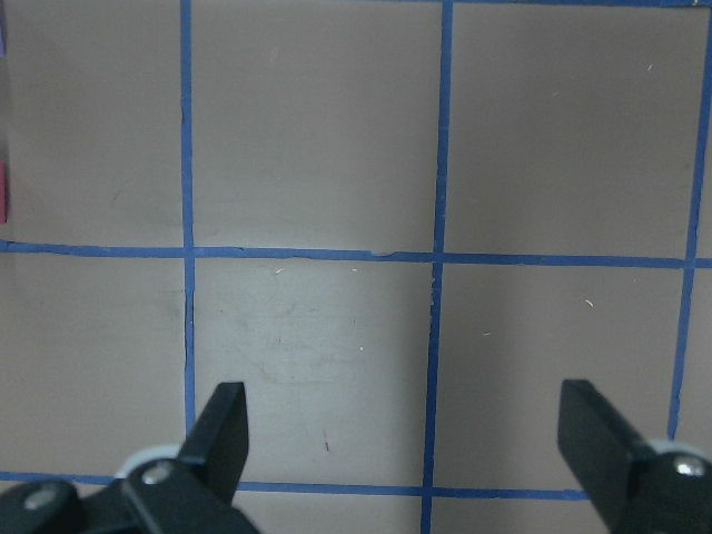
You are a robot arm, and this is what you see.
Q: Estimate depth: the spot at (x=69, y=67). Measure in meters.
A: About 0.480 m.
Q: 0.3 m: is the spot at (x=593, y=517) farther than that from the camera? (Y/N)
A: Y
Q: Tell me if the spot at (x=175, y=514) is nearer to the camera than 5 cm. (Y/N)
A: N
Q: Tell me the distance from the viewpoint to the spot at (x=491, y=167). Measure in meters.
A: I'd say 0.485 m.
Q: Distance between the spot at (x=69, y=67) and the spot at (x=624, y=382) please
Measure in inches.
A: The distance is about 23.9 in.
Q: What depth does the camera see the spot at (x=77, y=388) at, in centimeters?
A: Roughly 51.6 cm from the viewpoint.
